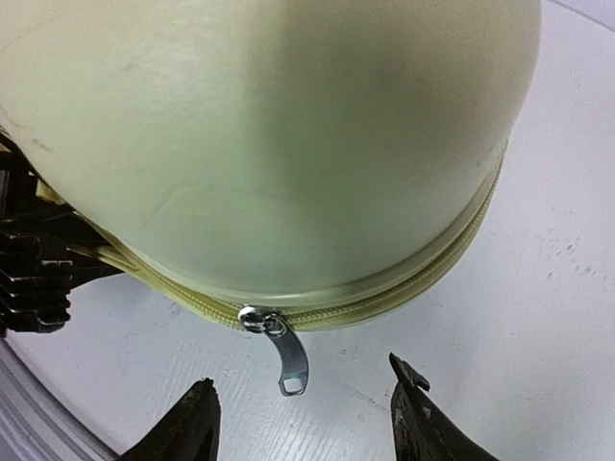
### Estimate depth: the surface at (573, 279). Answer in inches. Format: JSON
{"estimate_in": 8}

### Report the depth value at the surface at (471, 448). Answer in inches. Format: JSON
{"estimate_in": 2}

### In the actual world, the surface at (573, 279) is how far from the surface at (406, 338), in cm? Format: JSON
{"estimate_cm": 15}

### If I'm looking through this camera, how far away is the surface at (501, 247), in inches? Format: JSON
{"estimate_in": 8}

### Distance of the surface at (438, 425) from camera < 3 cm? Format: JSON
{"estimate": false}

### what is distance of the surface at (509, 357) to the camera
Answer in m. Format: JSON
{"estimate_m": 0.19}

